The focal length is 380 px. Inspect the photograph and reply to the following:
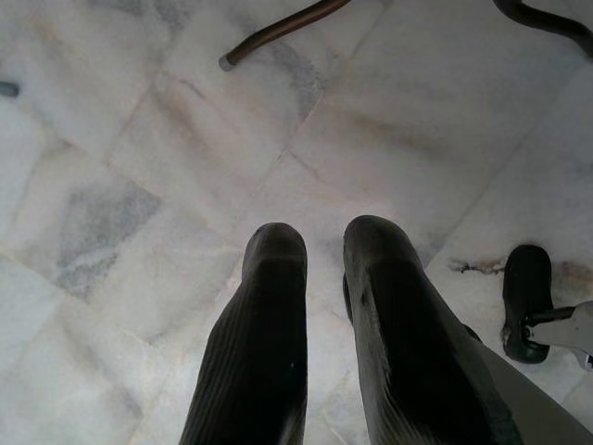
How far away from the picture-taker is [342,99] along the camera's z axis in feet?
2.17

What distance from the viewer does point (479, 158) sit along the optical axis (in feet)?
2.10

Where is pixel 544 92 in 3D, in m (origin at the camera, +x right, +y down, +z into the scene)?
(0.408, -0.214, 0.631)

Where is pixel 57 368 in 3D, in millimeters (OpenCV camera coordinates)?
(-465, 284, 727)

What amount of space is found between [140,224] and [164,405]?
33.9cm

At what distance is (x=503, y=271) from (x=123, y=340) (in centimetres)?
69.3

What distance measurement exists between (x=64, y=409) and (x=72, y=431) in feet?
0.15

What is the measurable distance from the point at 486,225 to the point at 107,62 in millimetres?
744

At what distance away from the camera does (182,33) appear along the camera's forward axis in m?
0.69

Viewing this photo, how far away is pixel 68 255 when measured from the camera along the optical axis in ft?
2.36

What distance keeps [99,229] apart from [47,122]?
0.747 ft

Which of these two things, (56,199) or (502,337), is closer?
(502,337)

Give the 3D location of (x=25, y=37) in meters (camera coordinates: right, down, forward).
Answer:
(-0.522, -0.349, 0.724)

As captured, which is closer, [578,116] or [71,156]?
[578,116]

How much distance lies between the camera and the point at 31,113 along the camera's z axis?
0.72 m

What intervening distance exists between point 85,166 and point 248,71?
0.35 metres

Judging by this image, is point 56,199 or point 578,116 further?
point 56,199

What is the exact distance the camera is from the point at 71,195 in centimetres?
71.6

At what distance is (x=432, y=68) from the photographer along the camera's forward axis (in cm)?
64.8

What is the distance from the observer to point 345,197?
0.66 meters

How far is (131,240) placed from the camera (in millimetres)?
705
